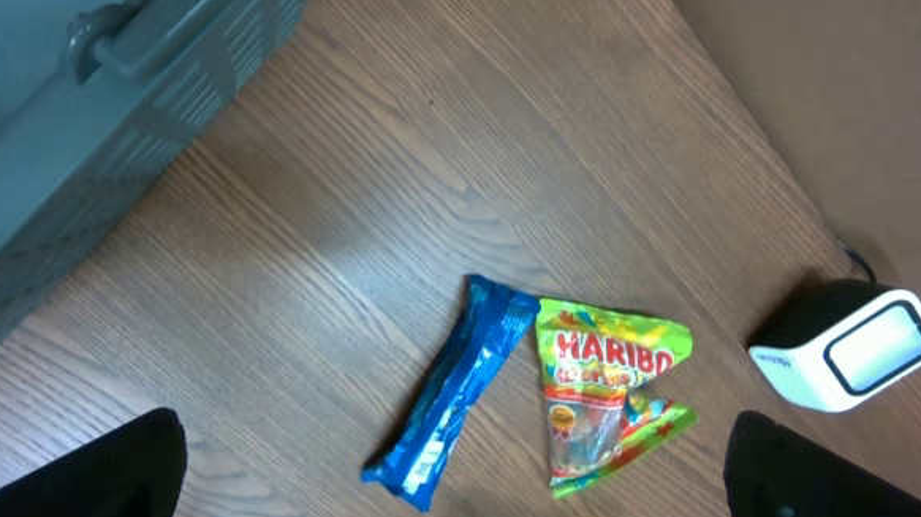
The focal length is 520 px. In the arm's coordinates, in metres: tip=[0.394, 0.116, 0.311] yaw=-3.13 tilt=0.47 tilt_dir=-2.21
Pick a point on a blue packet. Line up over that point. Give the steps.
Blue packet: at (500, 312)
Going straight down, the gripper lands at: (325, 268)
Gap right in the picture: about 0.126 m
Gap up in the picture: about -0.031 m
Picture right, in the arm's axes = (cos(yaw), sin(yaw)) = (cos(-3.13), sin(-3.13)) = (-1.000, -0.012)
Picture up, in the arm's axes = (-sin(yaw), cos(yaw)) = (0.012, -1.000)
Move = gap right * picture right + gap up * picture up = 0.126 * (-1.000, -0.012) + (-0.031) * (0.012, -1.000) = (-0.126, 0.029) m
Target = tip + move = (0.394, 0.116) + (-0.126, 0.029) = (0.268, 0.145) m
Length of the move = sqrt((-0.126)^2 + 0.029^2) = 0.129 m
Lined up before the move (within 0.02 m)? 0.129 >= 0.02, so no
